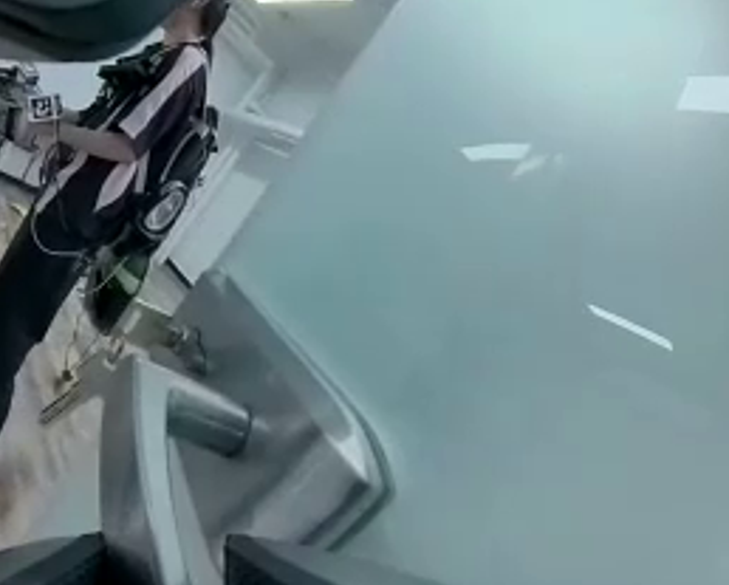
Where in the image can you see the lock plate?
(315, 436)

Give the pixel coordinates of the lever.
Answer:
(151, 504)

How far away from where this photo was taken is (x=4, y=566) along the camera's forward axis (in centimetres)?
5.2

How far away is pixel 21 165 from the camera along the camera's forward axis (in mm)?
2792

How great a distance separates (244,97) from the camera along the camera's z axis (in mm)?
4132

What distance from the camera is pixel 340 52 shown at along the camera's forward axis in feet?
13.570

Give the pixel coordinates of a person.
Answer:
(77, 238)

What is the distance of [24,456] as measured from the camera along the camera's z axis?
3.300 feet

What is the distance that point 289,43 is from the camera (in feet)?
13.837

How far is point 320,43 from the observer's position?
425.8cm
